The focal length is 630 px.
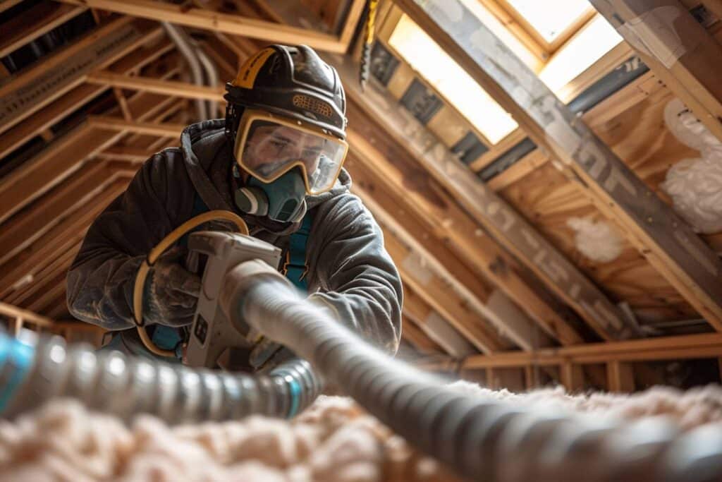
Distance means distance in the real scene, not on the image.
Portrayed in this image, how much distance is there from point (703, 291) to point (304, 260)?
1.86 metres

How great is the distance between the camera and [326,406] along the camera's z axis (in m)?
0.93

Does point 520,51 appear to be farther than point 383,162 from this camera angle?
No

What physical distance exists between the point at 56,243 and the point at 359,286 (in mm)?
4499

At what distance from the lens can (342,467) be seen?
1.83ft

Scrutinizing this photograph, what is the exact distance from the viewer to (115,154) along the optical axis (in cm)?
506

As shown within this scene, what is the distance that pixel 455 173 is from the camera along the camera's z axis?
11.7 ft

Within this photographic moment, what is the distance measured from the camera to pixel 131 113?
4949 millimetres

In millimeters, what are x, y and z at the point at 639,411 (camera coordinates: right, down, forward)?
(340, 208, 765)

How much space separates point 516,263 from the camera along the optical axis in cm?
403

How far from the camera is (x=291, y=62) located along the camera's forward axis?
162cm

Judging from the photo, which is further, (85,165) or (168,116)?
(168,116)

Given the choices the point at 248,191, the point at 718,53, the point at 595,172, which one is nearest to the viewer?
the point at 248,191

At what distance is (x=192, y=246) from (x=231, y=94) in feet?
2.03

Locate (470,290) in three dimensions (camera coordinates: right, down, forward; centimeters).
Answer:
(76, 34, 438)

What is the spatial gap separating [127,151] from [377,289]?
436cm

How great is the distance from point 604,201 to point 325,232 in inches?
59.1

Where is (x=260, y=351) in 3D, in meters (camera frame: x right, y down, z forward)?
(-0.17, 0.19, 1.07)

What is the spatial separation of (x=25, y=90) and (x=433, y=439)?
127 inches

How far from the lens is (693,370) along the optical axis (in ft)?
11.1

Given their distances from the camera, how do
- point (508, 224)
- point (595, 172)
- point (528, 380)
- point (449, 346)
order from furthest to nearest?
1. point (449, 346)
2. point (528, 380)
3. point (508, 224)
4. point (595, 172)

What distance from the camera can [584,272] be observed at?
11.7ft

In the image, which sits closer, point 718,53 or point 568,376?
point 718,53
